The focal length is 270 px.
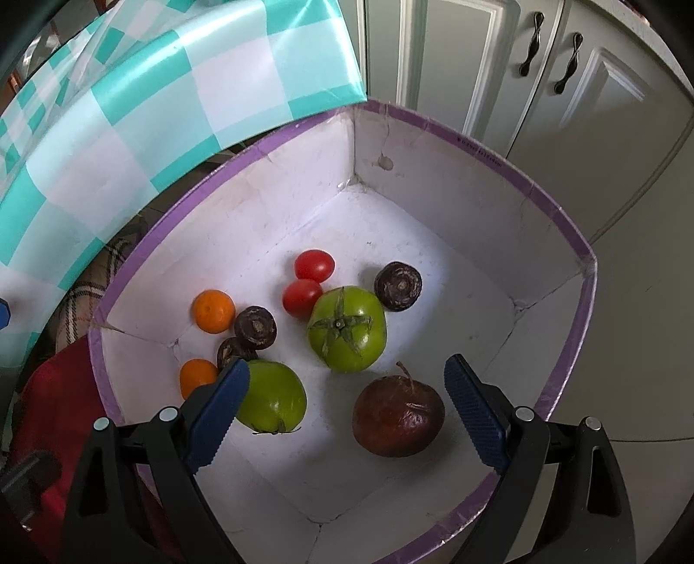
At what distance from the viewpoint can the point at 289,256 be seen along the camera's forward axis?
0.265 meters

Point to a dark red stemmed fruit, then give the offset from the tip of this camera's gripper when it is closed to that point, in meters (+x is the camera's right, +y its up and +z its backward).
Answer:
(399, 417), offset (0.034, -0.050, -0.033)

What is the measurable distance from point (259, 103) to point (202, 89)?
0.043 metres

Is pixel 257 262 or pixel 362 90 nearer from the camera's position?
pixel 362 90

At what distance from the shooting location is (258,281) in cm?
25.7

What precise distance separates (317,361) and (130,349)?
0.173 m

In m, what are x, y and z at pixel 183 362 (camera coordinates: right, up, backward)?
(-0.168, -0.076, -0.230)

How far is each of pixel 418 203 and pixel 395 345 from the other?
14.0 centimetres

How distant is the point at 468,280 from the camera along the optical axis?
0.822 ft

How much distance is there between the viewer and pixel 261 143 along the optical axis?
0.559 feet

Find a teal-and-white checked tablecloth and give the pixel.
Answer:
(87, 130)

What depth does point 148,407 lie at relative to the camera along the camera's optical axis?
15.5 cm

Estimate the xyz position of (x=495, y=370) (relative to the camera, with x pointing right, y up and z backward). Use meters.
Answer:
(0.133, -0.073, -0.206)

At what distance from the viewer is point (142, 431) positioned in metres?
0.058

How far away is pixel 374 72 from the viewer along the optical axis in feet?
1.189

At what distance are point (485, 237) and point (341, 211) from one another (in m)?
0.150

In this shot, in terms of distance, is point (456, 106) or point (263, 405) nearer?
point (263, 405)

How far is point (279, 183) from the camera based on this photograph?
214mm

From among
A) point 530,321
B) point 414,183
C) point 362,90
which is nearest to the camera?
point 362,90
